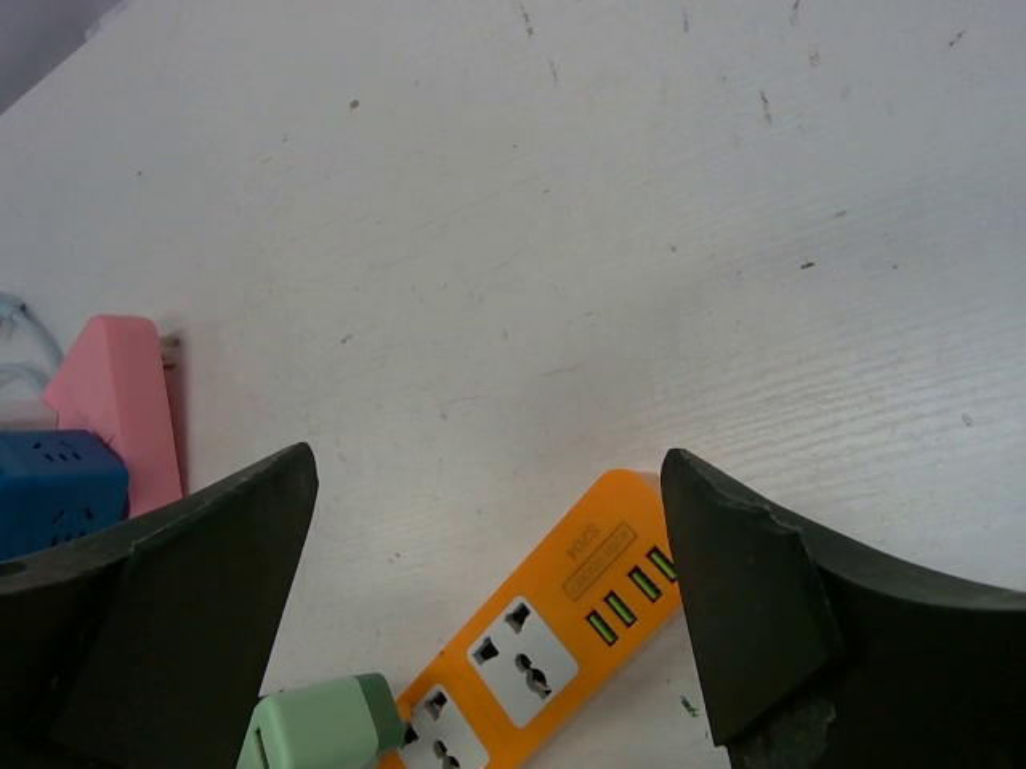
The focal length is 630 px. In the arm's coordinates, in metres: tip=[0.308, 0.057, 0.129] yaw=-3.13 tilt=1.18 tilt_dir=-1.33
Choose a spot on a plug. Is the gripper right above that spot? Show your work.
Plug: pixel (321, 724)
Spot straight below the gripper: (610, 489)
Offset right in the picture: about -0.074 m
Offset up in the picture: about -0.073 m
Picture right, in the arm's axes = (cos(yaw), sin(yaw)) = (cos(-3.13), sin(-3.13)) = (-1.000, -0.012)
Picture up, in the arm's axes = (-sin(yaw), cos(yaw)) = (0.012, -1.000)
Move = offset right * picture right + offset up * picture up = -0.074 * (-1.000, -0.012) + (-0.073) * (0.012, -1.000) = (0.073, 0.074) m
Goal = tip + move = (0.308, 0.057) + (0.073, 0.074) = (0.381, 0.131) m
Length of the move = sqrt(0.073^2 + 0.074^2) = 0.104 m
Lined up (within 0.02 m)? 0.104 >= 0.02, so no
